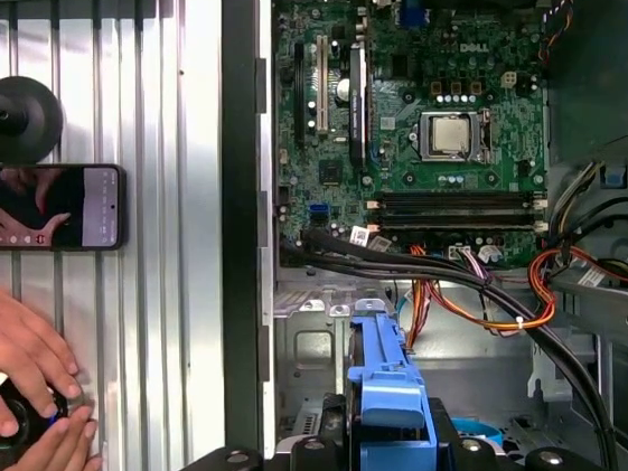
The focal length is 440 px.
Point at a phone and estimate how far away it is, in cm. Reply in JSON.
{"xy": [58, 206], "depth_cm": 40.2}
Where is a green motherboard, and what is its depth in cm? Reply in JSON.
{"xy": [451, 65], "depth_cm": 40.0}
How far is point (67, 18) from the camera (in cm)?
41.6
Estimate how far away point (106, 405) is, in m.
0.413
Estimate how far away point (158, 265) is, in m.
0.415
